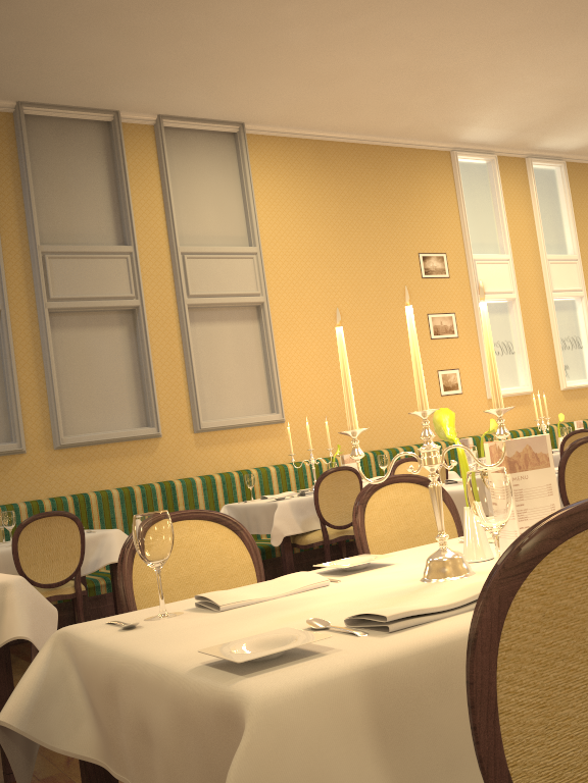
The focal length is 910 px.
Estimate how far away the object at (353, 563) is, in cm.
230.4
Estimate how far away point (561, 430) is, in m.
9.277
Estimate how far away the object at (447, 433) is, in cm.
219.9
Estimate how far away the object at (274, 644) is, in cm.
141.0
